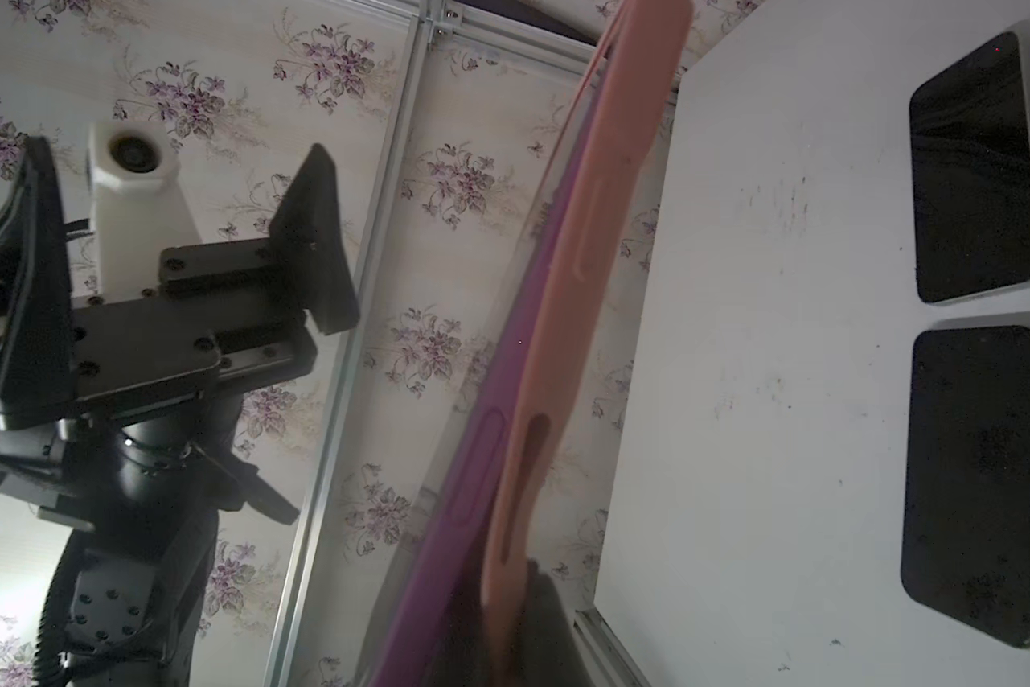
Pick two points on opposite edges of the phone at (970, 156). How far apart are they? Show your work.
True size ≈ 14.5 cm
Edge pixels: (963, 59), (981, 292)
Size in pixels = √((981 − 963)² + (292 − 59)²) = 234 px
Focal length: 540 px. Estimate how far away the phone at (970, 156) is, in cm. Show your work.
Depth = focal length × true size / size in pixels = 540 × 14.5 / 234 = 33.5 cm
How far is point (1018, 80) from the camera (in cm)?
31.2
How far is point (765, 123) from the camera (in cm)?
56.6
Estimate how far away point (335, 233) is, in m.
0.241
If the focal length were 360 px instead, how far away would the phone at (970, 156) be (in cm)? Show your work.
Depth = focal length × true size / size in pixels = 360 × 14.5 / 234 = 22.3 cm
